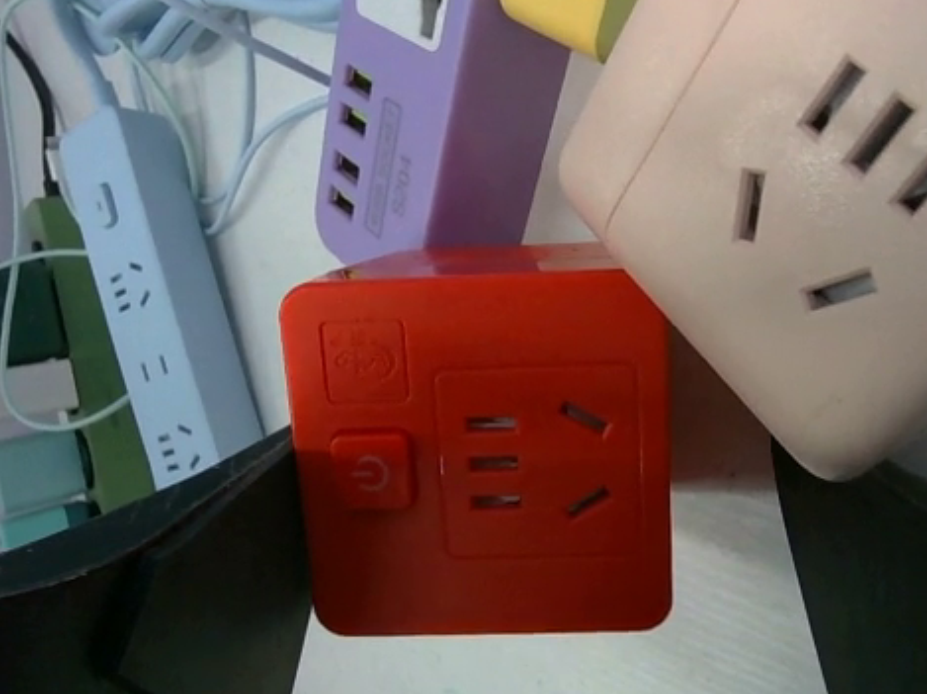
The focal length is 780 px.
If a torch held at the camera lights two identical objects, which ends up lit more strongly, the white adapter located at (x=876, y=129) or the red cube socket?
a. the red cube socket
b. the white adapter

b

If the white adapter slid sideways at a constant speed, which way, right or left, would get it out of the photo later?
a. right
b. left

b

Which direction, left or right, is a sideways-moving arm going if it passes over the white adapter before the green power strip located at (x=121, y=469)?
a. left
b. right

a

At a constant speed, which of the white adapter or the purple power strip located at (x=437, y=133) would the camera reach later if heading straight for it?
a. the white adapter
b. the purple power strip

b

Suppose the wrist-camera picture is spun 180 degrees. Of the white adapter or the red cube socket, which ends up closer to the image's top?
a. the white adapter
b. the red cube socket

b

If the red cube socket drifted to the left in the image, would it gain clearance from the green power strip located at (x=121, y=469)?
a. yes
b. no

b

